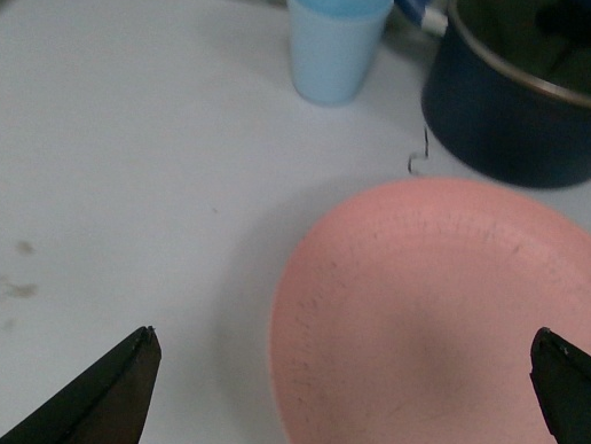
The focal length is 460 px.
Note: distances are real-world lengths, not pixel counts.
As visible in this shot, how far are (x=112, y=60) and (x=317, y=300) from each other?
0.285 m

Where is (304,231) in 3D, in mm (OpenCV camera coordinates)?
(6, 6, 311)

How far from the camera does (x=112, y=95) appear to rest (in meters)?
0.374

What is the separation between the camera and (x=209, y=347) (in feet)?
0.853

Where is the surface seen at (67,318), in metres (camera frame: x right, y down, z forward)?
(-0.134, 0.056, 0.264)

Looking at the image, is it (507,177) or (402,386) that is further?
(507,177)

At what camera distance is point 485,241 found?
12.07 inches

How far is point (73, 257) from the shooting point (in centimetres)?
28.7

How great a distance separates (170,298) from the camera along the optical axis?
276 mm

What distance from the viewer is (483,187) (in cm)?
30.5

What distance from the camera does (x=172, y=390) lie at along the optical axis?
245mm

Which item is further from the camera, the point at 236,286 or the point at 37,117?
the point at 37,117

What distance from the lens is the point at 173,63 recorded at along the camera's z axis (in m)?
0.401

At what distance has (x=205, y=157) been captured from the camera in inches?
13.52

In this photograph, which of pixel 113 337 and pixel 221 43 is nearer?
pixel 113 337

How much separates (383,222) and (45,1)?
1.283 feet

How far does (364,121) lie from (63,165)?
9.20 inches

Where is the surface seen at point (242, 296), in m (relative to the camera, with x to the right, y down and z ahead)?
(-0.033, 0.046, 0.280)

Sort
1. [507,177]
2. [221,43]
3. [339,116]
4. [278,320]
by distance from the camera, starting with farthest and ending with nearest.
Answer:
[221,43] → [339,116] → [507,177] → [278,320]

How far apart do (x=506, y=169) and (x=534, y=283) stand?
0.301 ft

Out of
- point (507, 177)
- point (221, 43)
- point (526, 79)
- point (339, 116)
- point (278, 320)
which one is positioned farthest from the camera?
point (221, 43)

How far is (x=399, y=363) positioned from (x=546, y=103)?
7.16 inches

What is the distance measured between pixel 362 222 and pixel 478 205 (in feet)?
0.270
